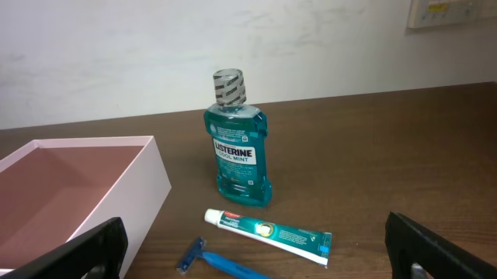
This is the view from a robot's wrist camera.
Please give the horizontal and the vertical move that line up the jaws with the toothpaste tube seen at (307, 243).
0.063 metres to the right, 0.137 metres down
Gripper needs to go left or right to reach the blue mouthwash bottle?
left
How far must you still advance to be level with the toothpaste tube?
approx. 0.121 metres
